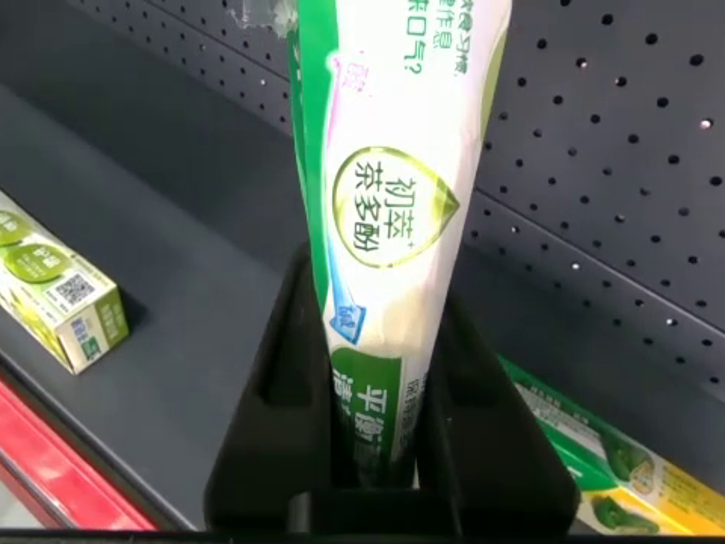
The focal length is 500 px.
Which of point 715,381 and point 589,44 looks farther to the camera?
point 715,381

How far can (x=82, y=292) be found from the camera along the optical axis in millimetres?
255

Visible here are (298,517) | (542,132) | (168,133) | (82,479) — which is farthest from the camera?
(168,133)

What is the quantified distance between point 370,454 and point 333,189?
0.147 ft

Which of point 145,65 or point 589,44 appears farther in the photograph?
point 145,65

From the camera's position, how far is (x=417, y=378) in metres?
0.077

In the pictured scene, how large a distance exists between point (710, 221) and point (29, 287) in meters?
0.391

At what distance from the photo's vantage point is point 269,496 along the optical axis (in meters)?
0.065

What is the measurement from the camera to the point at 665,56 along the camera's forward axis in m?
0.272

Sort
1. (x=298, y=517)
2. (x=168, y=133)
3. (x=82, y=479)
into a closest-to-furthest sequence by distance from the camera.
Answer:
(x=298, y=517) → (x=82, y=479) → (x=168, y=133)

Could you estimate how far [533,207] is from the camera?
1.205 ft

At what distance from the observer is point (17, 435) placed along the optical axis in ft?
0.862

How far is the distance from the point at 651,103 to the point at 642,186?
53 mm

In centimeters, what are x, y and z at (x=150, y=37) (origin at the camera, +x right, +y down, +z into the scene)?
(-21.4, -23.7, 48.2)

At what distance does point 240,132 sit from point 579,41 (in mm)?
281

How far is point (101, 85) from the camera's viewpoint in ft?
1.477

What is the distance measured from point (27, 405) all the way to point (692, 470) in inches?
16.22

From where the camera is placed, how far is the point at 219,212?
14.91 inches

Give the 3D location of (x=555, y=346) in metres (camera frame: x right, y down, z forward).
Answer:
(0.139, 0.055, 0.371)

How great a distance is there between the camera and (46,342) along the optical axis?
26.8 centimetres

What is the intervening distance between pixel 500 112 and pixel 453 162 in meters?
0.298

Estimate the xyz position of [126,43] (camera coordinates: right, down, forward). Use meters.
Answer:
(-0.250, -0.242, 0.504)

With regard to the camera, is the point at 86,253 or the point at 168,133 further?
the point at 168,133
